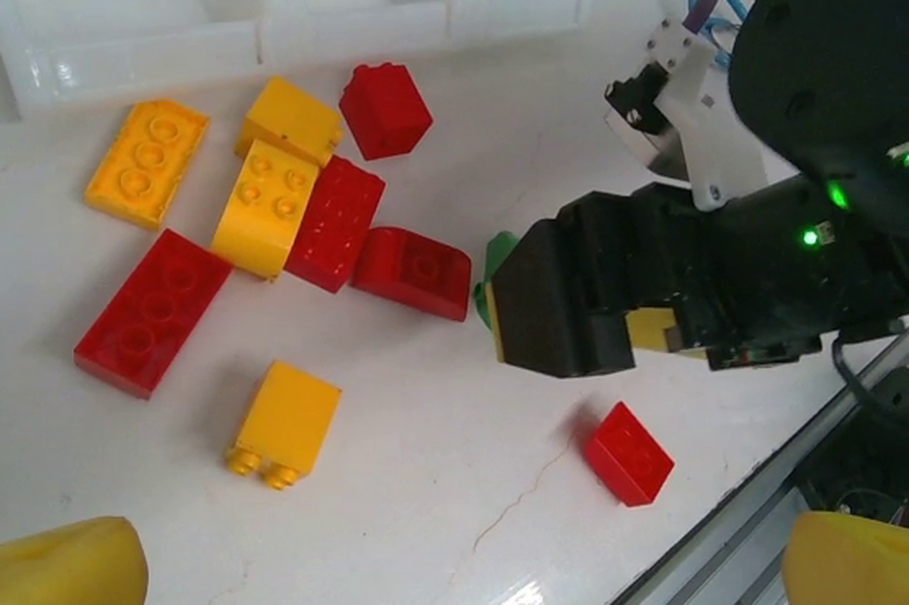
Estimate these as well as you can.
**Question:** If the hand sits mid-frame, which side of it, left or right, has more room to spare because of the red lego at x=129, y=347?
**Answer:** right

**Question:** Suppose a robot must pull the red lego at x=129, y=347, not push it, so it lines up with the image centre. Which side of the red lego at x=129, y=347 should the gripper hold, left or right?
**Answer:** right

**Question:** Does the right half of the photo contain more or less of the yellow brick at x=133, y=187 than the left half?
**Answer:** less

